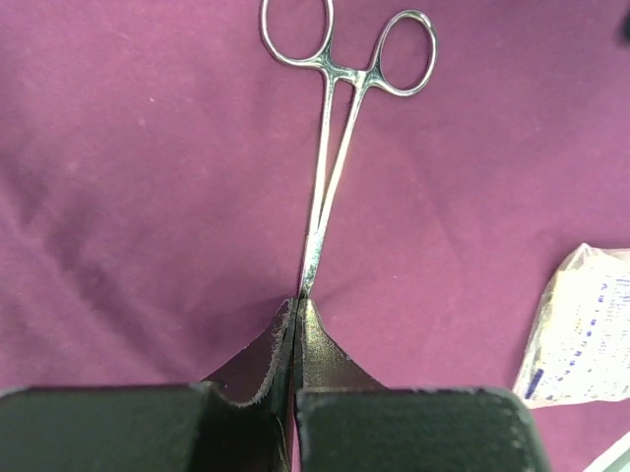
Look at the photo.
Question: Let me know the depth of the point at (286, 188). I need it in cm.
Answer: 13.6 centimeters

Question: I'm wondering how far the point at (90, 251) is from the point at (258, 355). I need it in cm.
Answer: 7.0 centimeters

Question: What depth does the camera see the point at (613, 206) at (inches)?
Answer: 7.7 inches

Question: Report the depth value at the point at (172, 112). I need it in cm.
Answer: 11.7 centimeters

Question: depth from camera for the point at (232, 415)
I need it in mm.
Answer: 41 millimeters

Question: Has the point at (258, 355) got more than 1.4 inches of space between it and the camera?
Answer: yes

